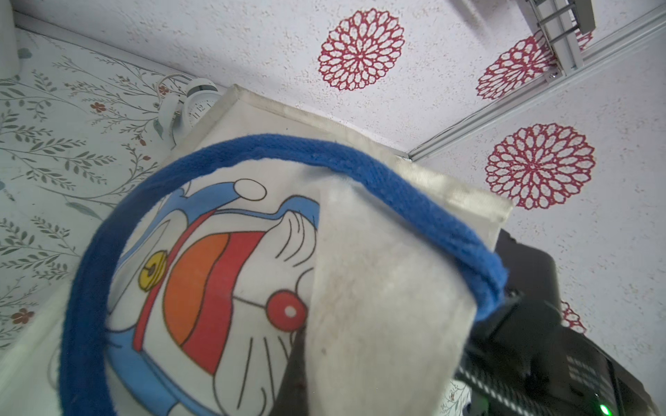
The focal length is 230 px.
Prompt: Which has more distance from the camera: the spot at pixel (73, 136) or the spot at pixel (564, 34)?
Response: The spot at pixel (564, 34).

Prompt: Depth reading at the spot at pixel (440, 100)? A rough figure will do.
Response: About 62 cm.

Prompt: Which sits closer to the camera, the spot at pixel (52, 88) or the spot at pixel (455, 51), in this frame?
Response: The spot at pixel (52, 88).

